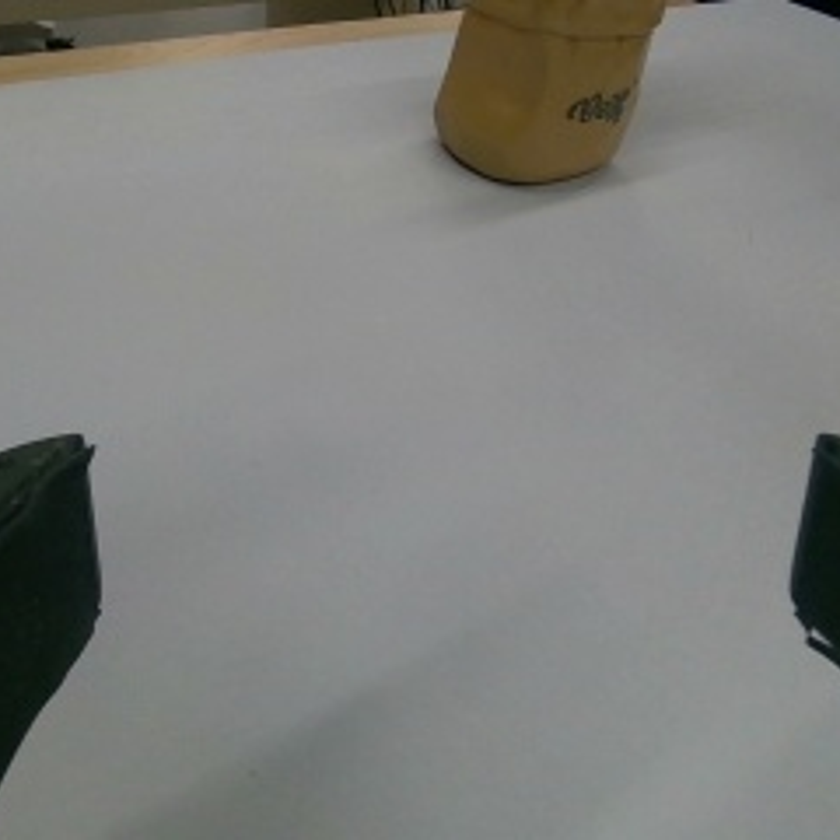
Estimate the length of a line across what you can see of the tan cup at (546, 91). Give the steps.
Actual size ≈ 7.8 cm
Endpoints: (442, 91), (635, 91)
Size in pixels = 635 − 442 = 193 px
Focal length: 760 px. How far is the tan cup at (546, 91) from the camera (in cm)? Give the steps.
Depth = focal length × actual size / size in pixels = 760 × 7.8 / 193 = 30.7 cm
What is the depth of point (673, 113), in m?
0.40
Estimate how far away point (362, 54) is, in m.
0.42
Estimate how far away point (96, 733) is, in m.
0.14
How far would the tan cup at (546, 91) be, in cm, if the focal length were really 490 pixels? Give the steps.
Depth = focal length × actual size / size in pixels = 490 × 7.8 / 193 = 19.8 cm
